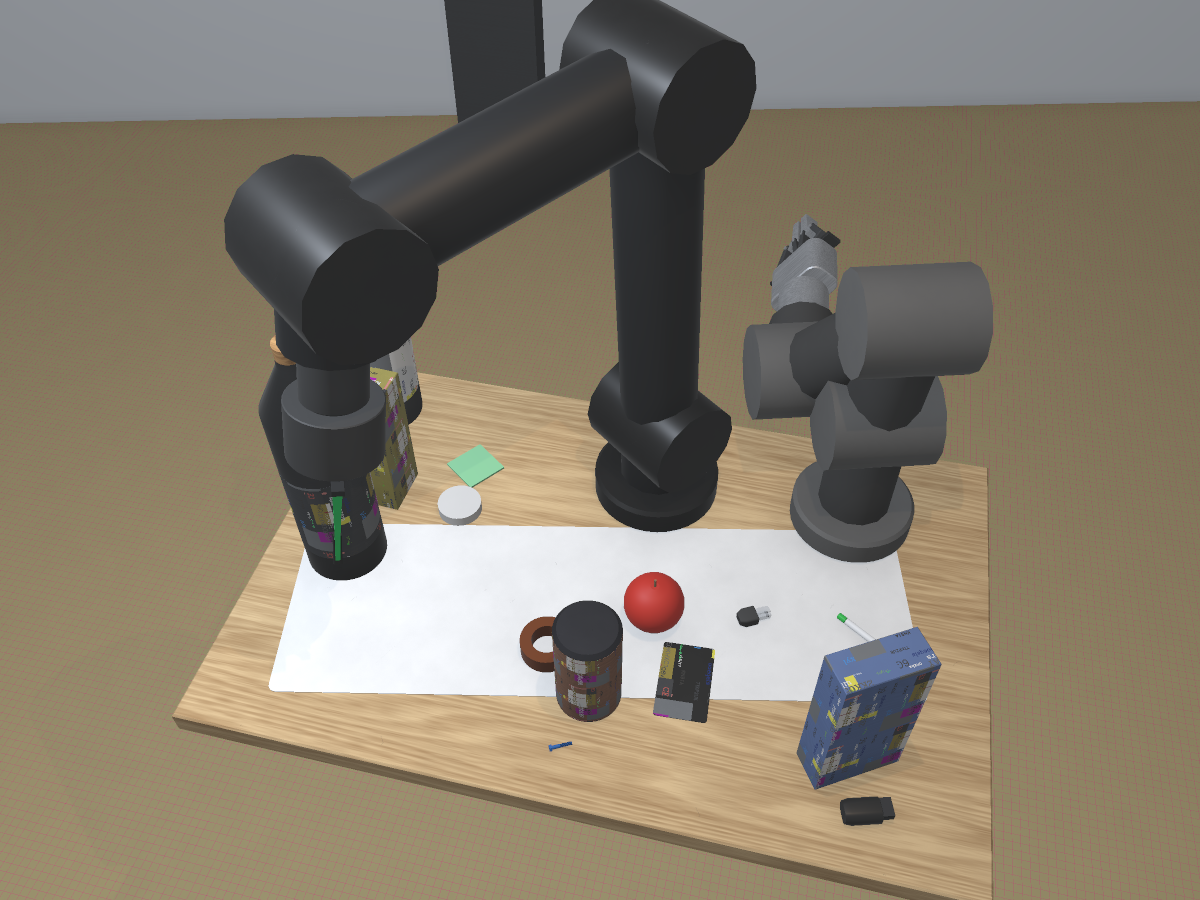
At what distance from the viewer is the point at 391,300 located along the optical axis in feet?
2.45

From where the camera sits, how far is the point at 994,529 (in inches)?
85.64

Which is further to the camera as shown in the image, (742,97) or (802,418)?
(802,418)

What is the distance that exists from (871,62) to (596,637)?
9.038 ft

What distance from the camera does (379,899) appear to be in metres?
1.67

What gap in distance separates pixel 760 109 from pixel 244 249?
9.304 ft

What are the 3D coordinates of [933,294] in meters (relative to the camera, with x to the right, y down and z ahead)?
(0.294, -0.137, 0.926)

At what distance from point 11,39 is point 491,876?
110.60 inches

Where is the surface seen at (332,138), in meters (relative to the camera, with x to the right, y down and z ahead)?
(-0.817, -0.951, 3.208)

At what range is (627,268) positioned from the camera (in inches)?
37.90

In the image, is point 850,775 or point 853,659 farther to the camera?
point 850,775

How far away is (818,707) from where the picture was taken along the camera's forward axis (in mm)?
930

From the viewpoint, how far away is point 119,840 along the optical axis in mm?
1740

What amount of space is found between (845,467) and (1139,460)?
60.68 inches

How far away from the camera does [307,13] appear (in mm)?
3049

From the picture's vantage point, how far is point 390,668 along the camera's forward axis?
108.2 cm

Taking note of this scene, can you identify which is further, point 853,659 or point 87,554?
point 87,554
